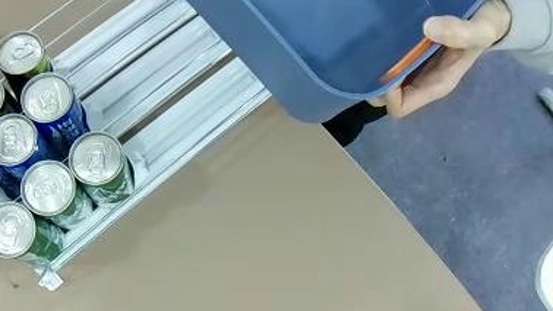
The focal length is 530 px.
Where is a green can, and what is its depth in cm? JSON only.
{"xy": [15, 232], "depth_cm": 46.2}
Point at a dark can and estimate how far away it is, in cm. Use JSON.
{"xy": [50, 101], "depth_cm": 49.0}
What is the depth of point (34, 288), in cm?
58.9
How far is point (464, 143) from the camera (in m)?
1.611
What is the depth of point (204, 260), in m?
0.605
